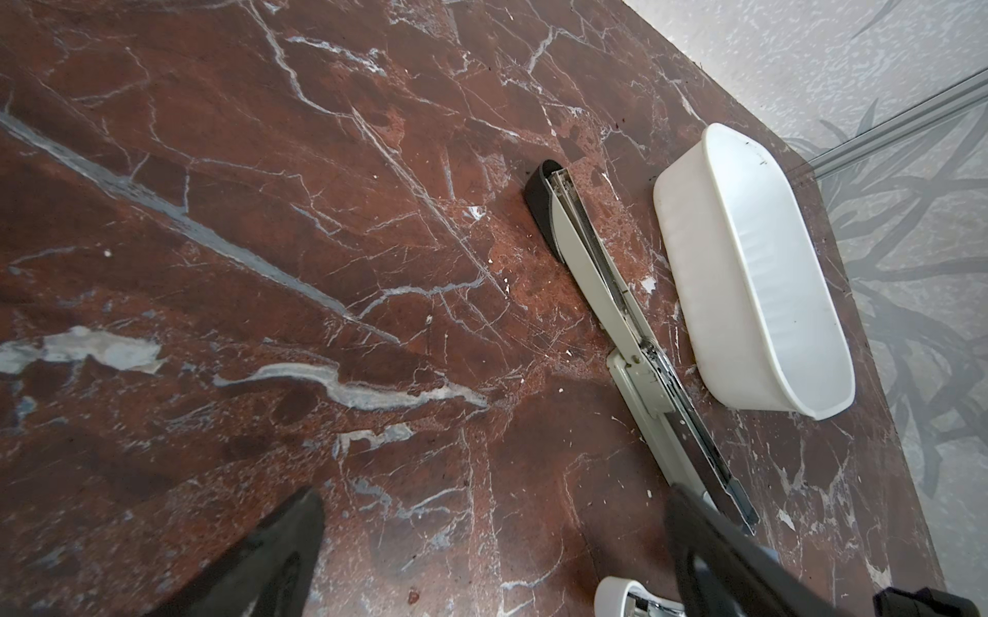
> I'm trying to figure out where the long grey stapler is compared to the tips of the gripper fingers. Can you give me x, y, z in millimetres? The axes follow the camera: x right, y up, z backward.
[127, -28, -152]
